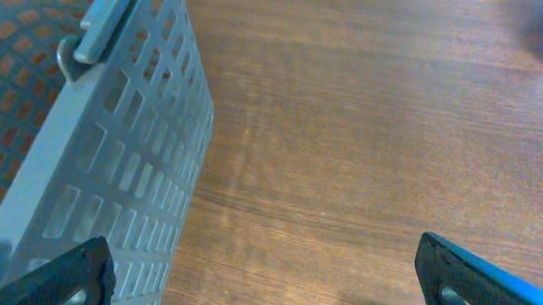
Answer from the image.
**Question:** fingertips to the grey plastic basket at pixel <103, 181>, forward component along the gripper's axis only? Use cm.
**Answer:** Still 8.7 cm.

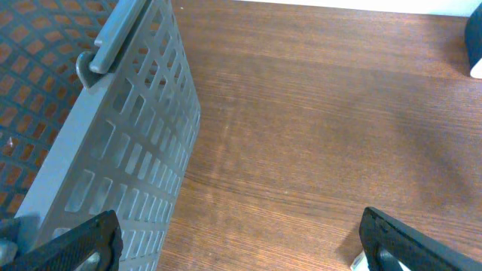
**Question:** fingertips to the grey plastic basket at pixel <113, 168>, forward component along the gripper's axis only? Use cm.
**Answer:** Still 8.7 cm.

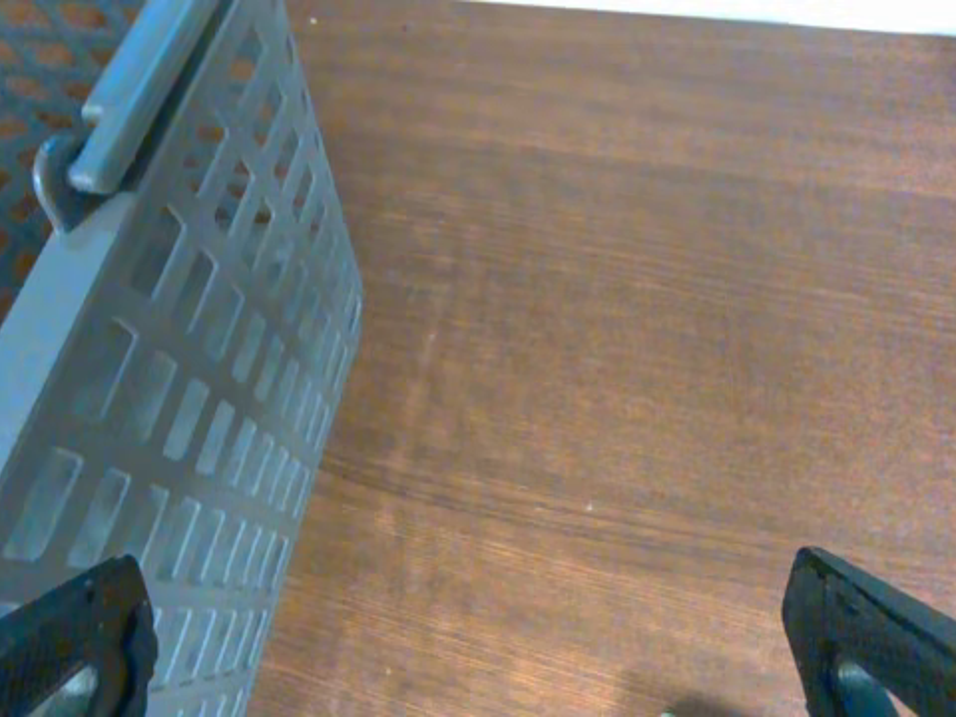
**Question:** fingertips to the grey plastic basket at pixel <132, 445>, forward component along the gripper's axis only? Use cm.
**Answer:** Still 8.7 cm.

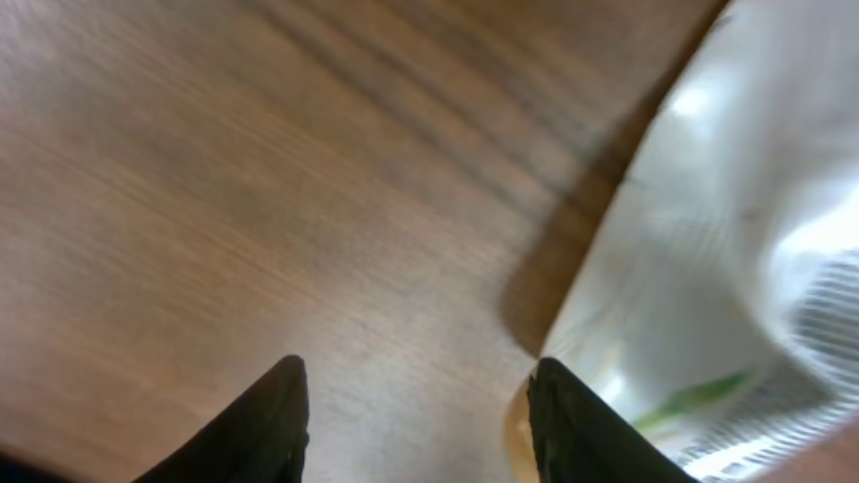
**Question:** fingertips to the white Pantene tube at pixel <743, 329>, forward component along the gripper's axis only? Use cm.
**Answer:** Still 4.0 cm.

